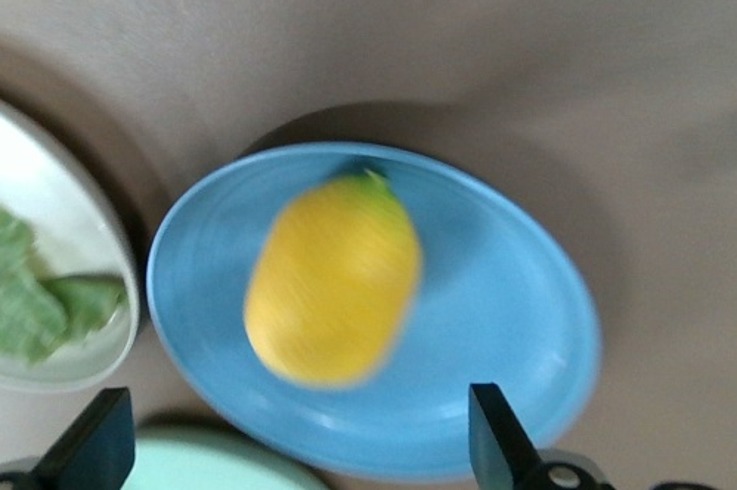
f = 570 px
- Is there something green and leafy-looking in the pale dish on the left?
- Yes
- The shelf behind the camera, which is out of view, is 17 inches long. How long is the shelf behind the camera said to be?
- 17 inches
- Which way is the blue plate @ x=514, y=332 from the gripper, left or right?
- right
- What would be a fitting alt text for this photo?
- A yellow fruit-like object sits on a blue oval dish between dark gripper fingers and other dishes.
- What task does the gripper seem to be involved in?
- Picking or placing food items
